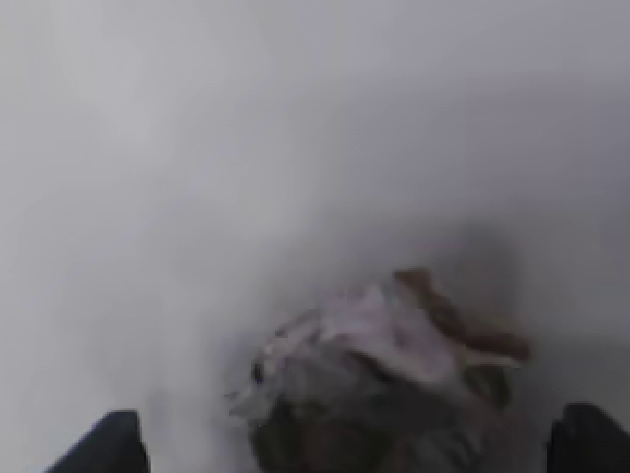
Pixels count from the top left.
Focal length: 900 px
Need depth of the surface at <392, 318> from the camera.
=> approximately 4.1 inches
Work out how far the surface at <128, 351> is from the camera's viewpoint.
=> approximately 5.2 inches
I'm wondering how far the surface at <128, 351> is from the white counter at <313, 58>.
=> approximately 2.0 inches
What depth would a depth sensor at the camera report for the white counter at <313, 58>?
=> approximately 4.4 inches
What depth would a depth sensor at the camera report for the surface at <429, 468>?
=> approximately 4.2 inches
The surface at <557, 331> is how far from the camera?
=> approximately 4.7 inches
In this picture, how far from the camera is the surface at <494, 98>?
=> approximately 4.3 inches
